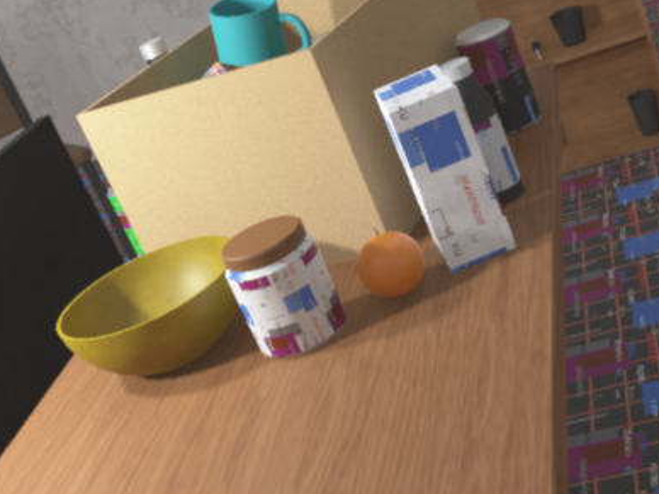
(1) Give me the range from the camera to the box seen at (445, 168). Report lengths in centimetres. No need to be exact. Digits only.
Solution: 98
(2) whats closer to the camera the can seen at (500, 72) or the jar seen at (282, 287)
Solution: jar
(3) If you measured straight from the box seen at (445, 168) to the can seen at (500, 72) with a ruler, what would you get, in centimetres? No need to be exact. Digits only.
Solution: 31
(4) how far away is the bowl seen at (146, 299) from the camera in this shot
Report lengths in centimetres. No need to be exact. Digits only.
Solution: 117
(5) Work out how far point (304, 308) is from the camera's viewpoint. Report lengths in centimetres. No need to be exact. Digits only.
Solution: 97
